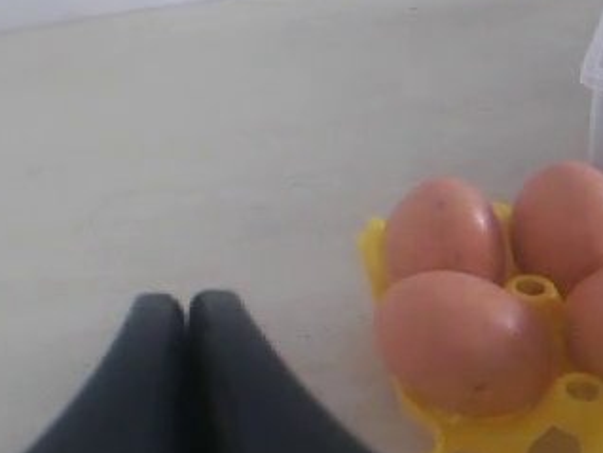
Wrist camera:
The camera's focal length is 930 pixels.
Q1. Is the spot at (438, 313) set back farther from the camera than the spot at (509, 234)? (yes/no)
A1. No

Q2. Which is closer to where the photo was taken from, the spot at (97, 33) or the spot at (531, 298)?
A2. The spot at (531, 298)

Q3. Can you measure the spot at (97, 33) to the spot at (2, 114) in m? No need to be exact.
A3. Around 0.12 metres

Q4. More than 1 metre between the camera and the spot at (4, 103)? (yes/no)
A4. No

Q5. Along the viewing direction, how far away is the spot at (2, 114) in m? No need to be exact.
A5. Around 0.56 metres

